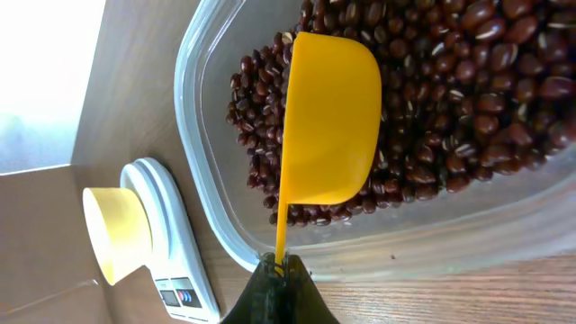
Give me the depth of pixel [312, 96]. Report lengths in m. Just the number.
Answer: 0.097
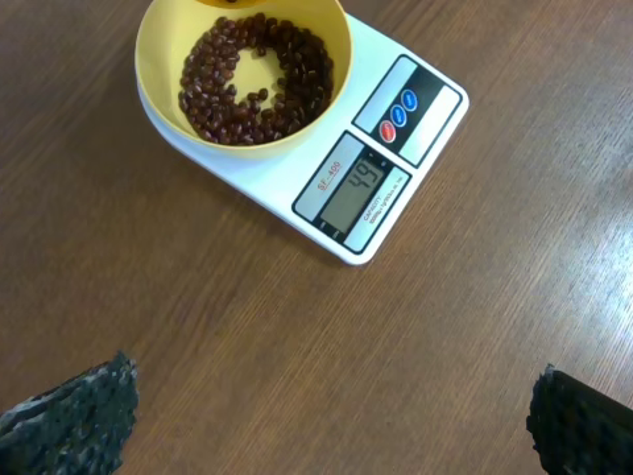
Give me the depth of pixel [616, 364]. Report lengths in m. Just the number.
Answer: 0.275
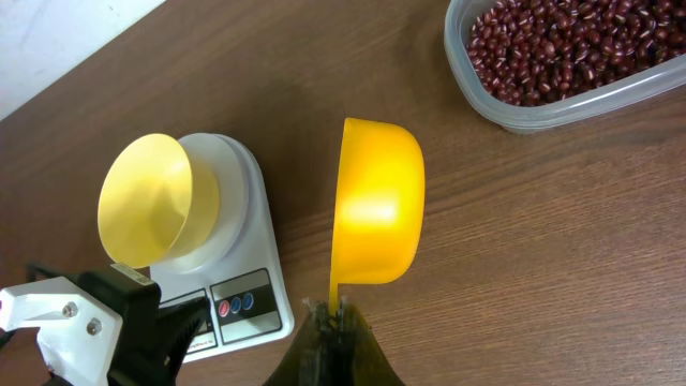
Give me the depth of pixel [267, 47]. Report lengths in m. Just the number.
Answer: 0.397
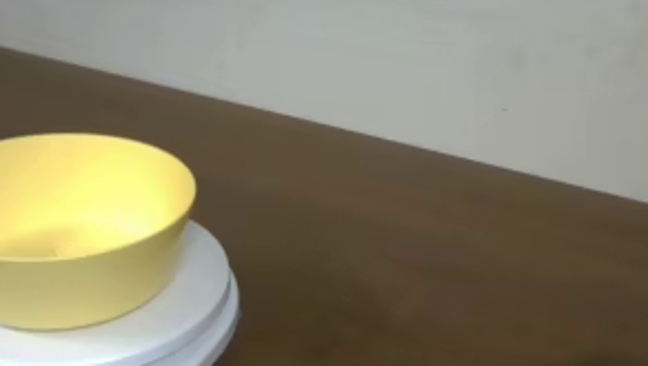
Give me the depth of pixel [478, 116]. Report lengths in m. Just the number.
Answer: 0.612
